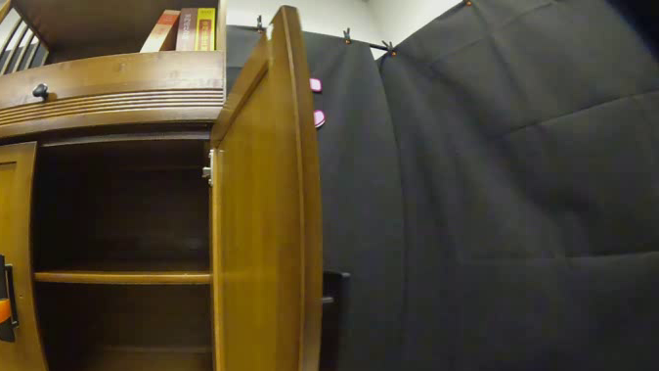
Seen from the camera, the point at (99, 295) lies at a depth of 57 cm.
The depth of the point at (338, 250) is 97 cm.
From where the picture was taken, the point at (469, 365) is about 71 cm away.
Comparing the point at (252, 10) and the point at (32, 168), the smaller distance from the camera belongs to the point at (32, 168).
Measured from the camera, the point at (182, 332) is 63 cm away.
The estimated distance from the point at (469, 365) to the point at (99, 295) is 106 cm.
